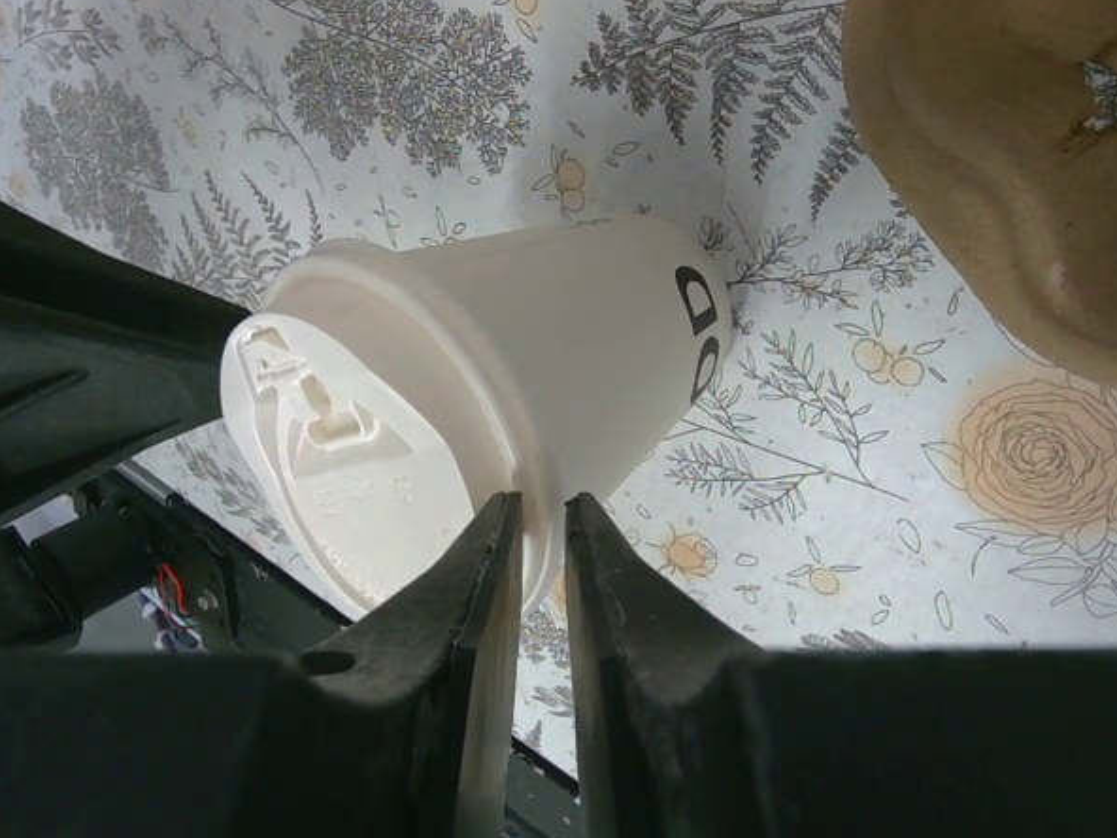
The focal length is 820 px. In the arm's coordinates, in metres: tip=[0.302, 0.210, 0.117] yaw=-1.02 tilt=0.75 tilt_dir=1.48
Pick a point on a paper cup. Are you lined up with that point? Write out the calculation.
Paper cup: at (465, 370)
Spot straight below the gripper: (560, 481)
Gap right in the image ≈ -0.017 m
Gap up in the image ≈ 0.021 m
Image right, in the arm's axes = (cos(yaw), sin(yaw)) = (cos(-1.02), sin(-1.02)) = (0.523, -0.852)
Image up, in the arm's axes = (-sin(yaw), cos(yaw)) = (0.852, 0.523)
Move = gap right × image right + gap up × image up = -0.017 × (0.523, -0.852) + 0.021 × (0.852, 0.523) = (0.009, 0.025) m
Goal = tip + move = (0.302, 0.210) + (0.009, 0.025) = (0.311, 0.235) m
Distance to move = √(0.009² + 0.025²) = 0.027 m
Lined up (within 0.02 m)? 0.027 ≥ 0.02, so no
